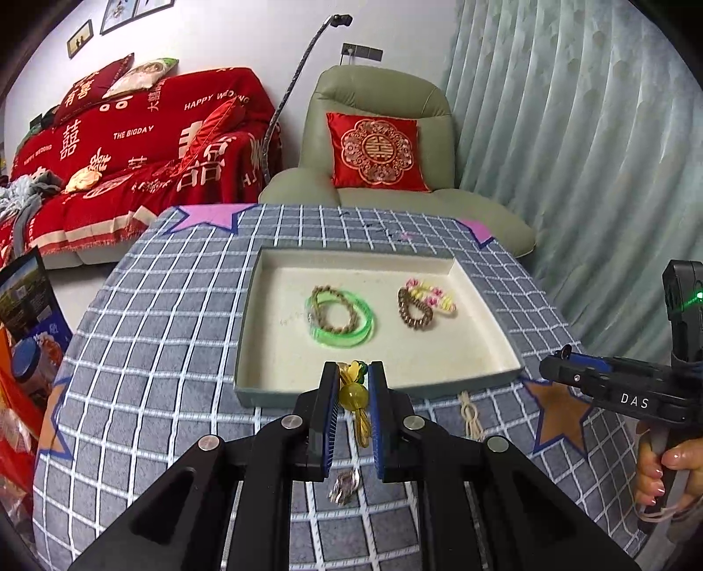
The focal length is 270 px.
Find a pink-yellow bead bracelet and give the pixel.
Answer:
[433, 297]

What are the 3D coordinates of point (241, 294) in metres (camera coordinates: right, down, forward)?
(-0.141, -0.008, 0.318)

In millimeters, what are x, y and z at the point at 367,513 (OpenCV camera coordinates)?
(10, 163, 161)

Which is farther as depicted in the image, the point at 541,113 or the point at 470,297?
the point at 541,113

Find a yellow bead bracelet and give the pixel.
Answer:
(355, 398)

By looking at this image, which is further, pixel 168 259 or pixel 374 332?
pixel 168 259

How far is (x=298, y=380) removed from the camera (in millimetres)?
241

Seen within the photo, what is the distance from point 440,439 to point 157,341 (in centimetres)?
29.9

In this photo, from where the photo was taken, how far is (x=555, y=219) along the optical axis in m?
0.771

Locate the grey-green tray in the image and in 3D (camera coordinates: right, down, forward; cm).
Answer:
(432, 350), at (8.7, 5.6, 29.4)

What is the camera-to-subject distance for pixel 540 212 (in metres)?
0.836

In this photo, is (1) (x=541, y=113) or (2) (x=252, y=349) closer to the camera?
(2) (x=252, y=349)

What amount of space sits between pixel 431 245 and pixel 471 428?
1.152 ft

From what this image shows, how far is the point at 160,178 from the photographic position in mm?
798

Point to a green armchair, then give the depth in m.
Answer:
[437,155], 1.145 m

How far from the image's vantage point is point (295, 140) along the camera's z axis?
137.7 cm

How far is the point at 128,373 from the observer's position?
20.1 centimetres

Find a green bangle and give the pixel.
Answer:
(342,340)

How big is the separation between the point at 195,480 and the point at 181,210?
58.6 cm

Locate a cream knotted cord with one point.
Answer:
(471,415)

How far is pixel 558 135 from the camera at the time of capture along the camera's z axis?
657mm

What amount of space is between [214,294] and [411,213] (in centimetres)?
45.7

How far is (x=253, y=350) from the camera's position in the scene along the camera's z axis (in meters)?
0.251
